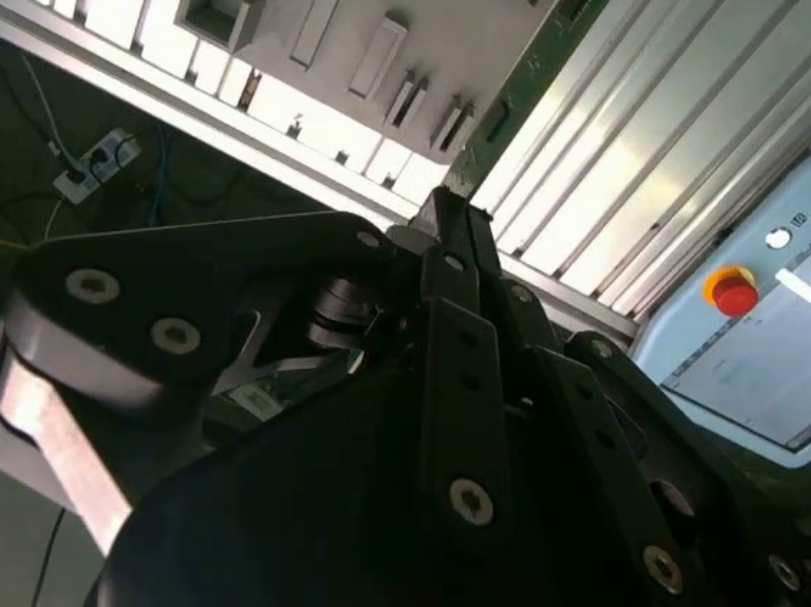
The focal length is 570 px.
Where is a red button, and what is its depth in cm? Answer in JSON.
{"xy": [737, 297], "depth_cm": 41.2}
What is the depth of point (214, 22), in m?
0.353
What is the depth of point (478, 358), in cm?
9.2
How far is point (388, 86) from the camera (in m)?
0.387
